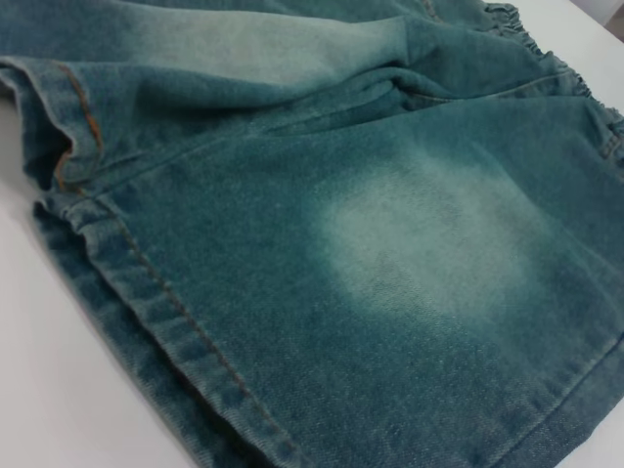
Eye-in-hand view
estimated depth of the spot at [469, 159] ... 14.6 in
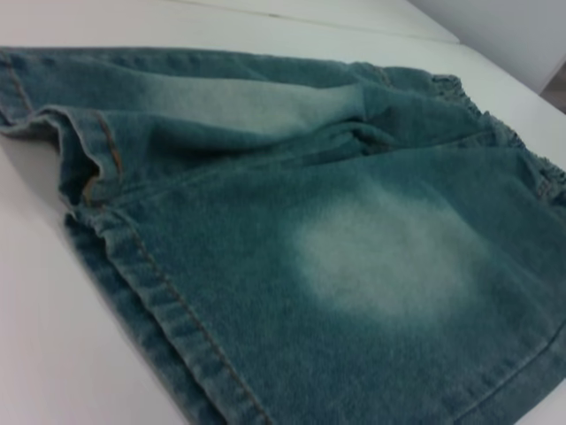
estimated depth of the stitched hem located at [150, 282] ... 9.3 in
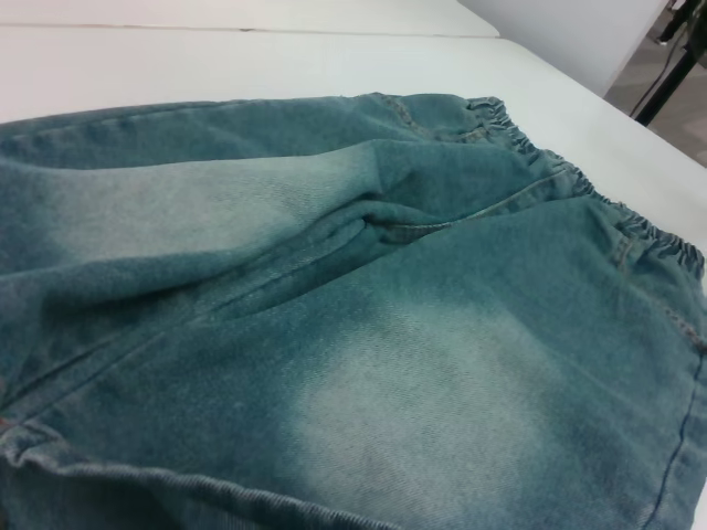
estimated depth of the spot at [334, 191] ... 13.8 in
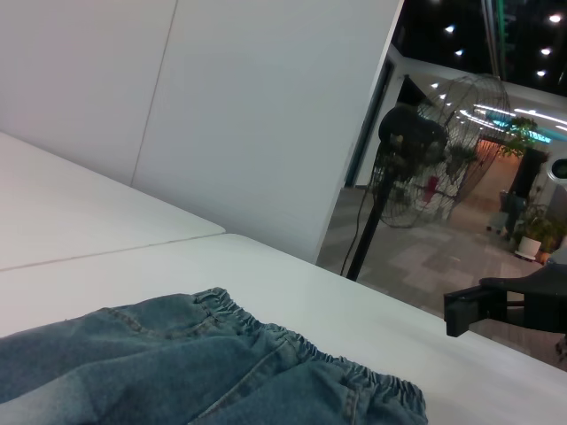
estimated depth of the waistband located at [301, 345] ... 18.7 in
